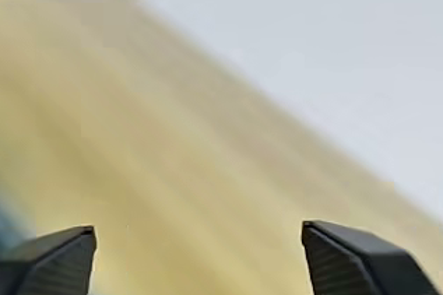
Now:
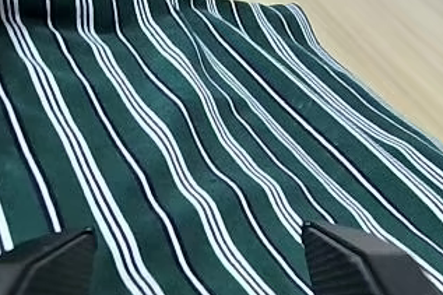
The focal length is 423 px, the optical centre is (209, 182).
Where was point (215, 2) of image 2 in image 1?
out of view
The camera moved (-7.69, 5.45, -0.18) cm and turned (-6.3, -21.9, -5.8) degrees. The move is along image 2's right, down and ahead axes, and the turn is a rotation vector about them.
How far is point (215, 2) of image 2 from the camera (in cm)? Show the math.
In image 1: out of view, so can't triangulate
Estimated depth ≈ 27.9 cm
